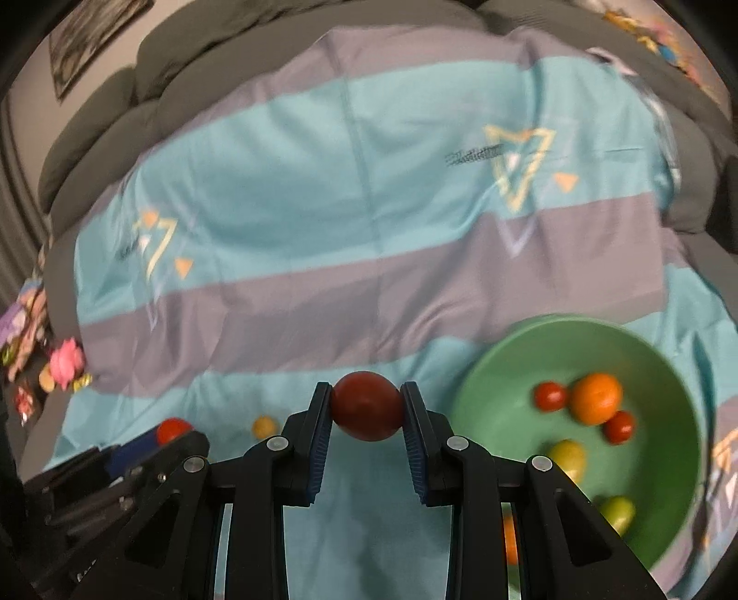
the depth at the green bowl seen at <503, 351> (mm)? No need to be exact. 178 millimeters
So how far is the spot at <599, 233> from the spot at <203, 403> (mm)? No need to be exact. 521 millimeters
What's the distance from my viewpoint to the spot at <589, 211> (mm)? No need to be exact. 259 millimeters
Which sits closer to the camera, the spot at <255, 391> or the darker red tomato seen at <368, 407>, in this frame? the darker red tomato seen at <368, 407>
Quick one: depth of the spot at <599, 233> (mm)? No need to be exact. 254 millimeters
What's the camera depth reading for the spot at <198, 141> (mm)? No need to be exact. 293 millimeters
